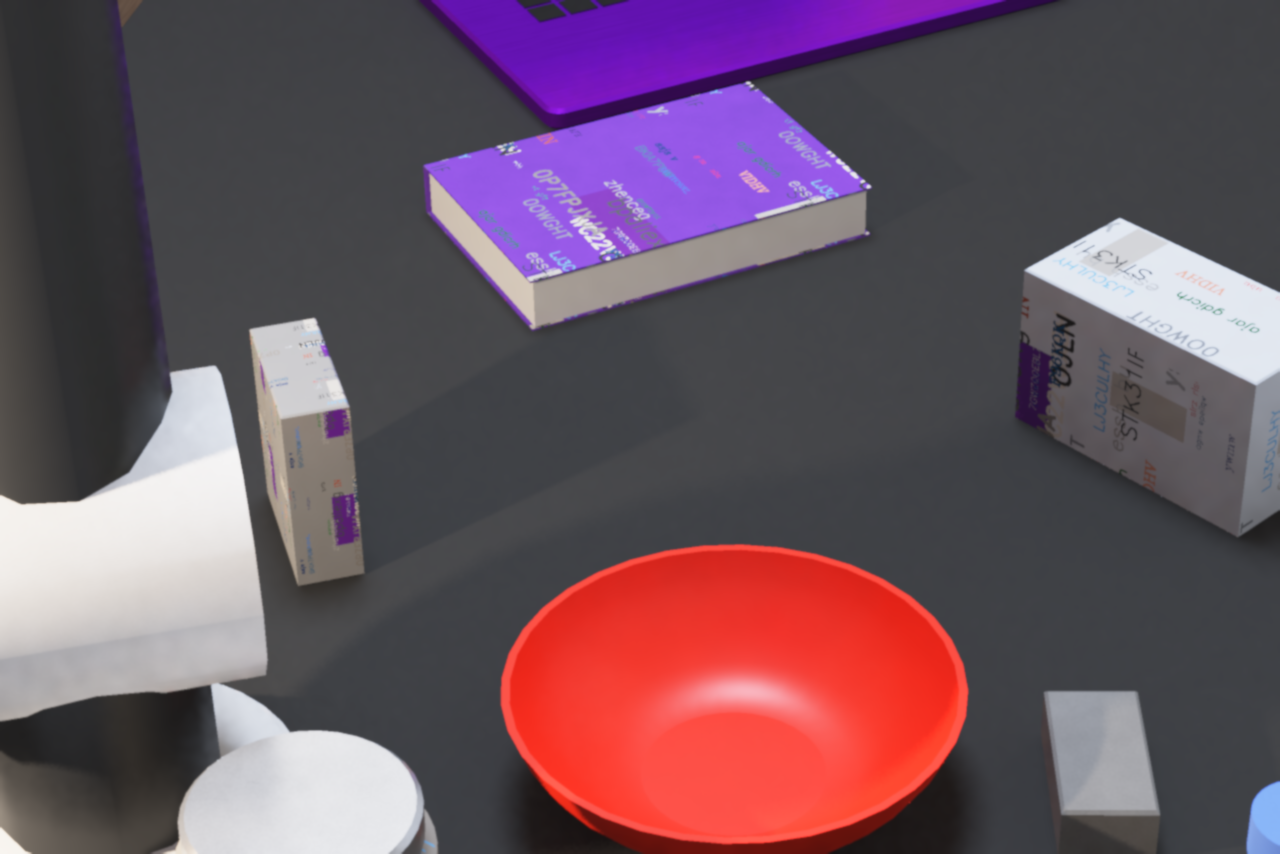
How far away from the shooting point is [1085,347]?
1226 mm

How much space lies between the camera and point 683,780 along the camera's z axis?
3.545 feet

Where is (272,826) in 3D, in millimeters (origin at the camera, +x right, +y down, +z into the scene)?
(-116, 126, 922)

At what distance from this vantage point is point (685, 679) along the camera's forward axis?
44.15 inches

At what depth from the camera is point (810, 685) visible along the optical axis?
1.116 metres

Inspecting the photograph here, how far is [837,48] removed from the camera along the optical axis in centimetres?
155.5

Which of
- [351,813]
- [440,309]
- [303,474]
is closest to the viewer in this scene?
[351,813]

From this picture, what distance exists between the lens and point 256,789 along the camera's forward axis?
0.937m

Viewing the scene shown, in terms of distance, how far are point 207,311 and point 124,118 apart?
0.456m

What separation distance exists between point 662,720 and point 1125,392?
0.256 m

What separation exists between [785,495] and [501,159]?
27.8 centimetres

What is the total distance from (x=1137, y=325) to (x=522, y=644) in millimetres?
299

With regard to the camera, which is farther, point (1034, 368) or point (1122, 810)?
point (1034, 368)

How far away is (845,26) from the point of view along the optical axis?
61.62 inches

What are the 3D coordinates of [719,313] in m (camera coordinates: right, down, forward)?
(0.037, -0.052, 1.353)

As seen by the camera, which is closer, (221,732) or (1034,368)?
(221,732)

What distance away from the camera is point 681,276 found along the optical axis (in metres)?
1.370

